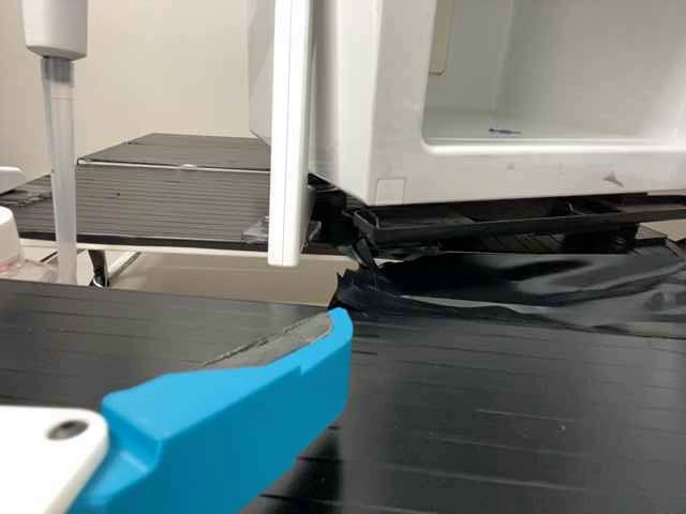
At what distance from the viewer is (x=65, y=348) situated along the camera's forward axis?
22.6 centimetres

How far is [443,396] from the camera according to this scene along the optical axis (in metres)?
0.21

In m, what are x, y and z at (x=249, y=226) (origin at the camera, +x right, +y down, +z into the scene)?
(-0.075, -0.024, 0.386)

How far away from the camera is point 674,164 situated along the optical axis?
39.3 centimetres

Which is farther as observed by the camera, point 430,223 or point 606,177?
point 606,177

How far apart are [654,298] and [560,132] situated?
0.695 ft

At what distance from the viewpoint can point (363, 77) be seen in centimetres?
25.5

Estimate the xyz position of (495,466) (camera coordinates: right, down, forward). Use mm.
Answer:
(55, 75, 174)

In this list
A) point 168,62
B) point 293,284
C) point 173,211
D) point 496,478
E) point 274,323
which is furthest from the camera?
point 168,62

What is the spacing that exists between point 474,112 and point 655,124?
7.88 inches

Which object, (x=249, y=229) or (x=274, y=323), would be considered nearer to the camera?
(x=274, y=323)

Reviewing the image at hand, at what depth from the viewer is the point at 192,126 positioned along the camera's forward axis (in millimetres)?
1065

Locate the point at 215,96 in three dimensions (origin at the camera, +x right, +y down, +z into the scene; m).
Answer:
(-0.269, -0.340, 1.031)

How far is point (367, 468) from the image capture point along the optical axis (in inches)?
6.70

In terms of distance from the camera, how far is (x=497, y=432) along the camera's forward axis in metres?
0.19

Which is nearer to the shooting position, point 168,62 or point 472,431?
point 472,431

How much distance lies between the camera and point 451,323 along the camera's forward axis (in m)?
0.27

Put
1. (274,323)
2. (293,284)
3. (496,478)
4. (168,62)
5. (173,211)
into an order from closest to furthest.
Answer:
(496,478) < (274,323) < (293,284) < (173,211) < (168,62)

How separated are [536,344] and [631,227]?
0.662 feet

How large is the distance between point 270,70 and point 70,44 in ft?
0.58

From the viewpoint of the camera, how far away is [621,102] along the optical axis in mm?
456

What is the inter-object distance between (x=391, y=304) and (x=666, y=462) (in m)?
0.15

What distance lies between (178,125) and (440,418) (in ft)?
3.35
